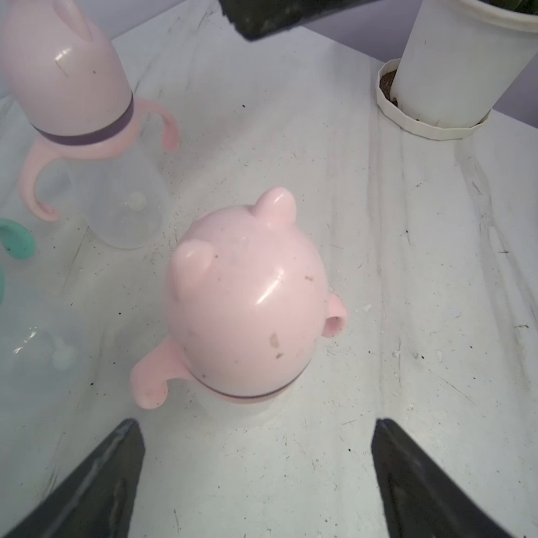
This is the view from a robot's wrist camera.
Operator: Move the jaws to point at the pink bottle at pixel x=62, y=70: how far each way in m?
Robot: Left: 0.110 m, up: 0.102 m
Operator: How deep is the pink bottle at pixel x=62, y=70 relative to the fingertips, in the gripper's pointing direction in m?
Robot: Roughly 0.131 m
